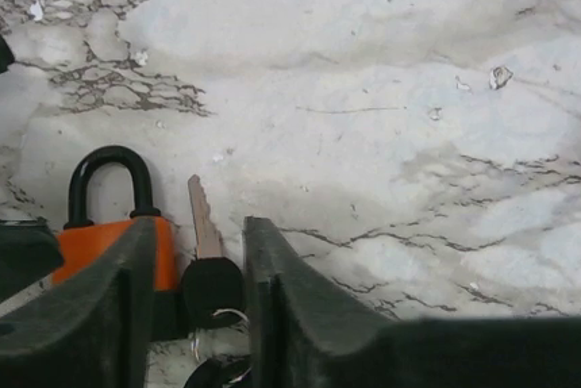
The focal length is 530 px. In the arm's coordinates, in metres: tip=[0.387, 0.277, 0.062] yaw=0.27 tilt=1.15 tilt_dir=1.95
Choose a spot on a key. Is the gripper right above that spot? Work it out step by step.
Key: pixel (212, 281)
Going straight down, the gripper lands at: (233, 243)
Offset right in the picture ≈ -0.005 m
Offset up in the picture ≈ -0.014 m
Picture right, in the arm's axes = (cos(yaw), sin(yaw)) = (cos(0.27), sin(0.27)) = (0.964, 0.267)
Picture up, in the arm's axes = (-sin(yaw), cos(yaw)) = (-0.267, 0.964)
Move = offset right × picture right + offset up × picture up = -0.005 × (0.964, 0.267) + (-0.014) × (-0.267, 0.964) = (-0.001, -0.015) m
Goal = tip + move = (0.387, 0.277) + (-0.001, -0.015) = (0.386, 0.262) m
Length of the move = √((-0.001)² + (-0.015)²) = 0.015 m
Lined up (within 0.02 m)? 0.015 < 0.02, so yes
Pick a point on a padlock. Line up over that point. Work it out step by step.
Padlock: pixel (83, 239)
Going straight down, the gripper lands at: (233, 243)
Offset right in the picture ≈ -0.048 m
Offset up in the picture ≈ 0.001 m
Picture right, in the arm's axes = (cos(yaw), sin(yaw)) = (cos(0.27), sin(0.27)) = (0.964, 0.267)
Picture up, in the arm's axes = (-sin(yaw), cos(yaw)) = (-0.267, 0.964)
Move = offset right × picture right + offset up × picture up = -0.048 × (0.964, 0.267) + 0.001 × (-0.267, 0.964) = (-0.047, -0.012) m
Goal = tip + move = (0.387, 0.277) + (-0.047, -0.012) = (0.340, 0.265) m
Length of the move = √((-0.047)² + (-0.012)²) = 0.049 m
Lined up to begin with (within 0.02 m)? 0.049 ≥ 0.02, so no
